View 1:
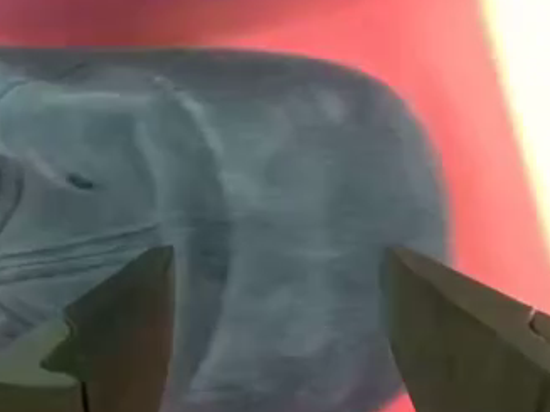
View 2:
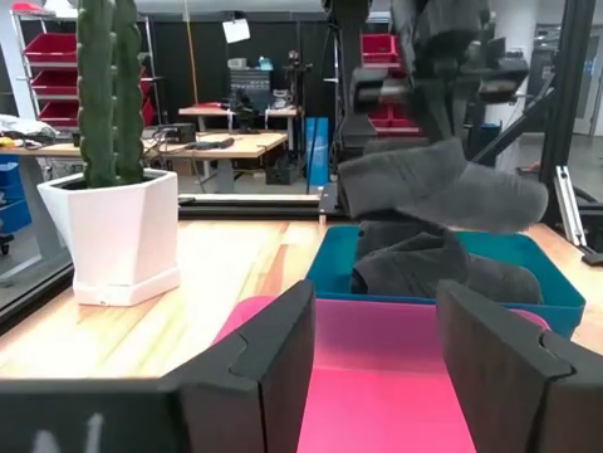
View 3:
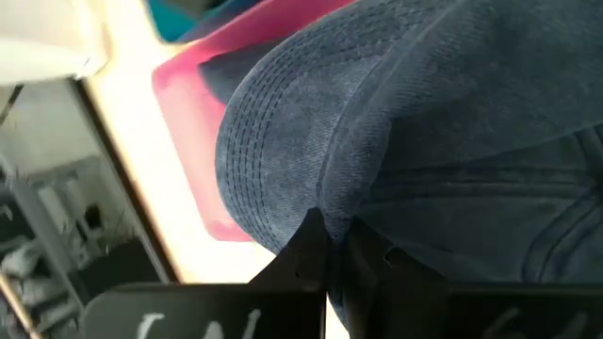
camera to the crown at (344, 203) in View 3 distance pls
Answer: 3.6 inches.
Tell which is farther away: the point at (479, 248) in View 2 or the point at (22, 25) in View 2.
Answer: The point at (22, 25) in View 2.
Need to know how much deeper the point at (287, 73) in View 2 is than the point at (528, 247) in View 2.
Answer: 138.0 inches.
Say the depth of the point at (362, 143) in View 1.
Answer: 7.1 inches.
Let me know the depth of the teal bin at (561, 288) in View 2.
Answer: 14.4 inches.
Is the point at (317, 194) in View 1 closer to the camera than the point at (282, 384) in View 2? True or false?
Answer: False.
